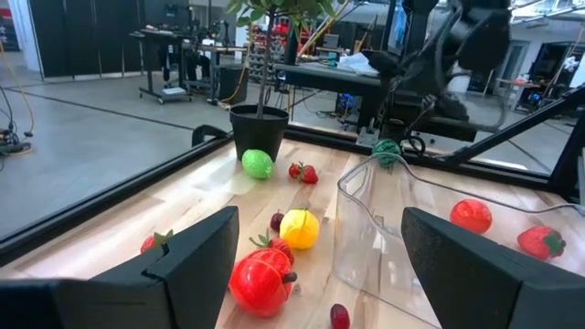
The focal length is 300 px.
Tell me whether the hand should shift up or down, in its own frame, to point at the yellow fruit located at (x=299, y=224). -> You'd move down.
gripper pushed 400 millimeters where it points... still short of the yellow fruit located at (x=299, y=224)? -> no
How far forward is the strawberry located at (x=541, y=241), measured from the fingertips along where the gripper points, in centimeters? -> About 24.9 centimeters along the axis.
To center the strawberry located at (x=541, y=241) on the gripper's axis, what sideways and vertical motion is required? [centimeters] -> The gripper should go 32.8 centimeters right and 17.8 centimeters down.
